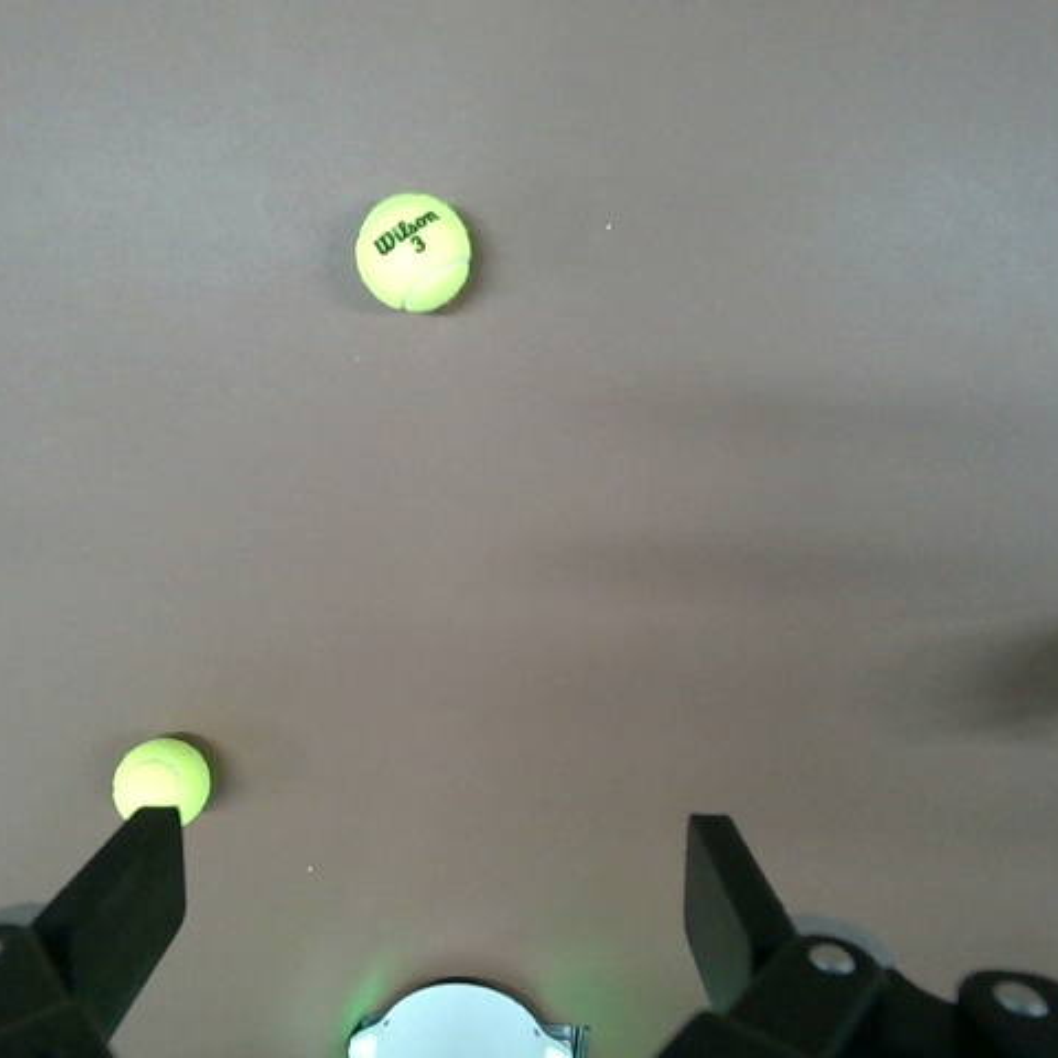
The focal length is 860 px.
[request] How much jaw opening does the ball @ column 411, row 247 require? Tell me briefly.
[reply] Close to 67 millimetres.
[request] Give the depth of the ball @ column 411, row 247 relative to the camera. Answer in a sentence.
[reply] I'd say 488 millimetres.
